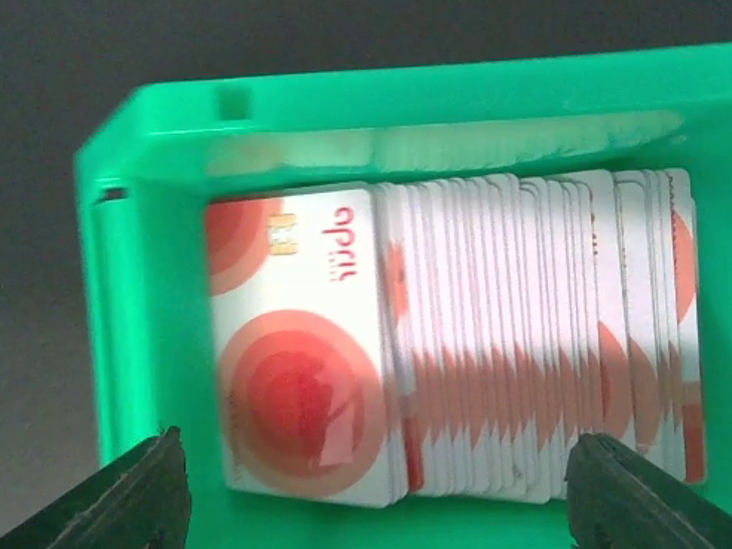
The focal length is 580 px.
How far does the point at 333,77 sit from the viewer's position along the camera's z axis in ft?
0.329

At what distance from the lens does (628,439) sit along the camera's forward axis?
0.517 feet

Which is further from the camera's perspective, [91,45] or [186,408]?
[91,45]

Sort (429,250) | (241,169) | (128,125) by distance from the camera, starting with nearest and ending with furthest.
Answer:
(128,125), (241,169), (429,250)

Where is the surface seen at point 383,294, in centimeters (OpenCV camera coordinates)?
(0.5, 0.5, 15.8)

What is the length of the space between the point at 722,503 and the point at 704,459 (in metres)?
0.012

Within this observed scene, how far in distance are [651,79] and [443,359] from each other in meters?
0.088

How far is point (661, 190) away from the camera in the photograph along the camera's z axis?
153mm

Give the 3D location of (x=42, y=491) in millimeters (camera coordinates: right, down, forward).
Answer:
(-106, 71, 189)

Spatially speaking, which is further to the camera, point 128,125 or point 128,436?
point 128,436

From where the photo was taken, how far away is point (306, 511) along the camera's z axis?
0.555 ft

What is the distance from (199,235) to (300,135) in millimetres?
69

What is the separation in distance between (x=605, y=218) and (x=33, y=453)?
0.625 feet

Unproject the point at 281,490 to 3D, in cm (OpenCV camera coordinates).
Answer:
(-2.4, 6.1, 16.4)

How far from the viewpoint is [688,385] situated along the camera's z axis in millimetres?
156

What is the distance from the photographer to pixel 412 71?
0.100 meters

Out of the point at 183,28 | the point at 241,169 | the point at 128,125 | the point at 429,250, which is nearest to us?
the point at 128,125

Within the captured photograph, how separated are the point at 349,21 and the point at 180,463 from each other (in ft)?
0.453

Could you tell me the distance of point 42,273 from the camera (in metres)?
0.186

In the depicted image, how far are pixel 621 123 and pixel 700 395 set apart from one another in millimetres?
86

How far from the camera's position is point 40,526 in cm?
6.3

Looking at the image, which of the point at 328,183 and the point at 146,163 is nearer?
the point at 146,163

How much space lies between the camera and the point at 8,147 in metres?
0.185
